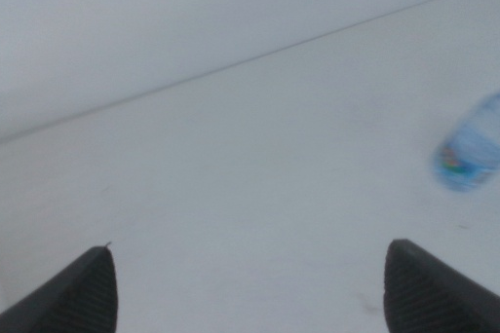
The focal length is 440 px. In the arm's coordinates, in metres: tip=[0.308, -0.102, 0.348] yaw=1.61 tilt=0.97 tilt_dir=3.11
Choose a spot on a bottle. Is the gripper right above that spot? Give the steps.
Bottle: pixel (487, 129)
Going straight down, the gripper lands: below the picture
Error right in the picture ≈ 0.265 m
Error up in the picture ≈ 0.228 m
Picture right, in the arm's axes = (cos(yaw), sin(yaw)) = (cos(1.61), sin(1.61)) = (-0.039, 0.999)
Picture up, in the arm's axes = (-sin(yaw), cos(yaw)) = (-0.999, -0.039)
Move = error right × picture right + error up × picture up = 0.265 × (-0.039, 0.999) + 0.228 × (-0.999, -0.039) = (-0.238, 0.256) m
Goal = tip + move = (0.308, -0.102) + (-0.238, 0.256) = (0.070, 0.154) m
Length of the move = √((-0.238)² + 0.256²) = 0.350 m
Lined up (within 0.02 m)? 0.350 ≥ 0.02, so no
